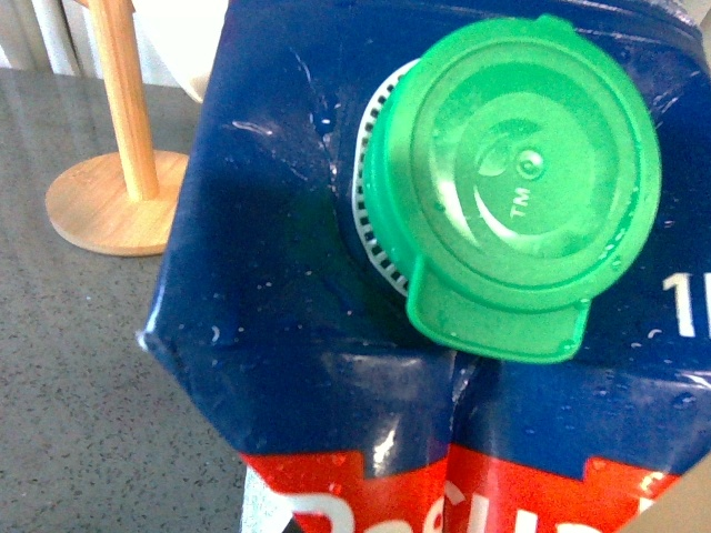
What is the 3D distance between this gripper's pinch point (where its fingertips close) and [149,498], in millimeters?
161

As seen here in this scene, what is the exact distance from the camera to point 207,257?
0.205 ft

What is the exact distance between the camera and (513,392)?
6.2 cm

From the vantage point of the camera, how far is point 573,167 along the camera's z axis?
0.185 feet

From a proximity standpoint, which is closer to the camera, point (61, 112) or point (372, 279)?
point (372, 279)

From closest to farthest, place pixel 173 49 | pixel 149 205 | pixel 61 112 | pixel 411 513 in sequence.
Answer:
pixel 411 513
pixel 173 49
pixel 149 205
pixel 61 112

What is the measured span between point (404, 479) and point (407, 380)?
13 mm

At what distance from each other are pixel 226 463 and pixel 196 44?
22.5 centimetres

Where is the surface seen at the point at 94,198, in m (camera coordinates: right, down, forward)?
(-0.191, -0.055, 0.323)

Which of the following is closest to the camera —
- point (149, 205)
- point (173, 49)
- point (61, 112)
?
point (173, 49)

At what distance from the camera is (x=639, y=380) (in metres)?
0.060

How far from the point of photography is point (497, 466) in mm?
62

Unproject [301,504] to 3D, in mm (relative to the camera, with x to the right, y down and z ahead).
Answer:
(-7, 31, 59)

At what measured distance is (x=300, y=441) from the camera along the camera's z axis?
0.060 metres

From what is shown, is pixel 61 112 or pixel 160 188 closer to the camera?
pixel 160 188

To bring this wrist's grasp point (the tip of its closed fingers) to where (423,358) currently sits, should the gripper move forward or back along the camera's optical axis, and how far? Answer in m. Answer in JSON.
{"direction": "back", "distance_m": 0.039}

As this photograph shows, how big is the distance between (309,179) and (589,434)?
0.178ft

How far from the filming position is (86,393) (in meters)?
0.228

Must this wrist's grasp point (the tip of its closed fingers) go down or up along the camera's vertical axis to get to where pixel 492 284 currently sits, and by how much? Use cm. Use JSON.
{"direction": "up", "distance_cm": 2.0}

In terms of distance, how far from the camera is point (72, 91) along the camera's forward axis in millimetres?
470

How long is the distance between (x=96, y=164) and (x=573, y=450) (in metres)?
0.393

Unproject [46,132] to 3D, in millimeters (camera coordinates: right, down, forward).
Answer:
(-285, -129, 404)

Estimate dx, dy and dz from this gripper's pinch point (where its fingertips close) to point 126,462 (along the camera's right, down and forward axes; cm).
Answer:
(-11.7, 6.8, 10.5)

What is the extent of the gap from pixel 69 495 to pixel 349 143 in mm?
211

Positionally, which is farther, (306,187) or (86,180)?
(86,180)

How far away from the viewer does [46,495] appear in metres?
0.191

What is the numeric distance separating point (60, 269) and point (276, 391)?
290 mm
